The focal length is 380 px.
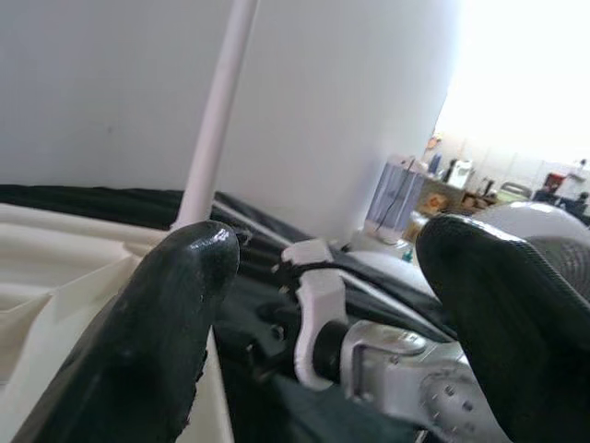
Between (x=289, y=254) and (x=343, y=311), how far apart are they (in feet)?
0.246

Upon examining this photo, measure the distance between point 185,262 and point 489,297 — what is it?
0.194 feet

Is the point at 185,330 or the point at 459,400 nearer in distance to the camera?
the point at 185,330

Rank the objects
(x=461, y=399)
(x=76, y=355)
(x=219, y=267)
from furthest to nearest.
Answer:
(x=461, y=399)
(x=219, y=267)
(x=76, y=355)

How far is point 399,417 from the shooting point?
0.956 ft

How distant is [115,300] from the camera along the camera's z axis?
0.210 feet

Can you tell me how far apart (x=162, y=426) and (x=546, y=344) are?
0.066 m

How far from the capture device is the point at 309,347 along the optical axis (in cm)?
33.0

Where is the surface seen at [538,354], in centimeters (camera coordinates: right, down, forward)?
(3.9, 2.2, 6.2)

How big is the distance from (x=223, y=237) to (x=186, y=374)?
33mm

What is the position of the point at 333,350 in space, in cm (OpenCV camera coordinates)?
(2.7, 11.1, 32.2)

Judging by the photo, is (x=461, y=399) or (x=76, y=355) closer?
(x=76, y=355)

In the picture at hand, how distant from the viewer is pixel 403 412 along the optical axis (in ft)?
0.938

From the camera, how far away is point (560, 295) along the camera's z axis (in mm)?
63

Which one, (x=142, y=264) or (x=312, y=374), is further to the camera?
(x=312, y=374)

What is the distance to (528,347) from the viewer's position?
6.4cm

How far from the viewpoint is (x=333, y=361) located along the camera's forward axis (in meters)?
0.322

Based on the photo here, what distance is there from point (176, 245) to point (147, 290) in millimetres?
13

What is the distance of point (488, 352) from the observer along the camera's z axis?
73 mm

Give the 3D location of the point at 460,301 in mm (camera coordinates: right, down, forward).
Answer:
(34, 18, 82)

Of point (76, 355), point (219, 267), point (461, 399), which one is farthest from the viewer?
point (461, 399)

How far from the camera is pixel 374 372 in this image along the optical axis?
0.301 metres

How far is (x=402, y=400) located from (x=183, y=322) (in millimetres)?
266
